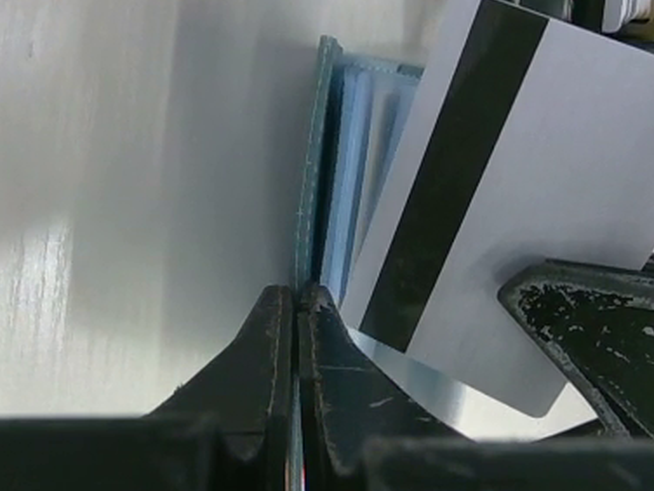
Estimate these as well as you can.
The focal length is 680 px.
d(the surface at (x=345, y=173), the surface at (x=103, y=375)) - 9.0cm.
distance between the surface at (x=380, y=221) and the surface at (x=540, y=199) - 3.3cm.
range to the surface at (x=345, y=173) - 13.7cm.
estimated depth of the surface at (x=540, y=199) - 13.9cm.
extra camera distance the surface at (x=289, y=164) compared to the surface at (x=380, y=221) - 5.5cm.
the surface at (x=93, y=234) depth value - 16.5cm.
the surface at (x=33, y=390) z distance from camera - 16.6cm.
